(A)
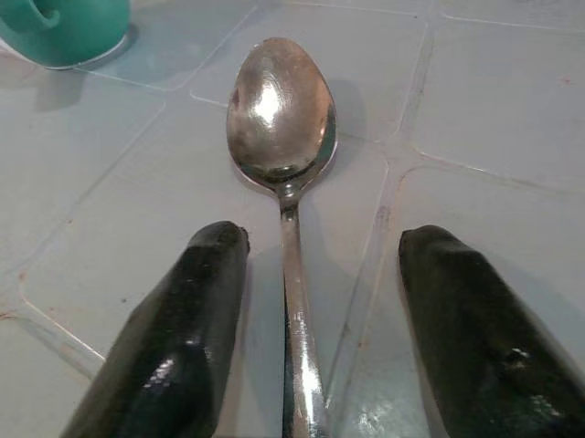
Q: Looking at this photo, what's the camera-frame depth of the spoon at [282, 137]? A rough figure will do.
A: about 5 inches
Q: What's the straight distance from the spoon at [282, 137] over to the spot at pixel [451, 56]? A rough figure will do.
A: about 4 inches
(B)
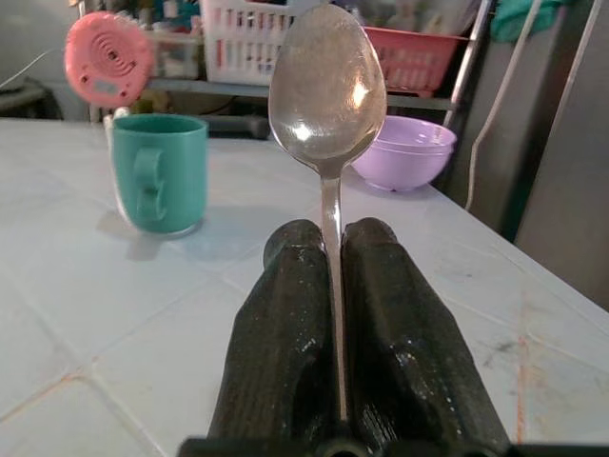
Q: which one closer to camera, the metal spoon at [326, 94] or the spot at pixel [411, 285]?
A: the spot at pixel [411, 285]
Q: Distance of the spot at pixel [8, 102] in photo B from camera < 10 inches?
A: nope
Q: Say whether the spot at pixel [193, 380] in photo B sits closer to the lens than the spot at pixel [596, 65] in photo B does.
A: yep
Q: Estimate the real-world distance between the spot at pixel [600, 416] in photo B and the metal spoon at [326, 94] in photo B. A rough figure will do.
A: about 9 inches
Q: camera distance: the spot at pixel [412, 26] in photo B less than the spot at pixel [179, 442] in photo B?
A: nope
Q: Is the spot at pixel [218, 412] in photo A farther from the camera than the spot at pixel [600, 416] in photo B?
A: nope
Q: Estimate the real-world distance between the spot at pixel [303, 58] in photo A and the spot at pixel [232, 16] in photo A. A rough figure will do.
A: about 5 inches
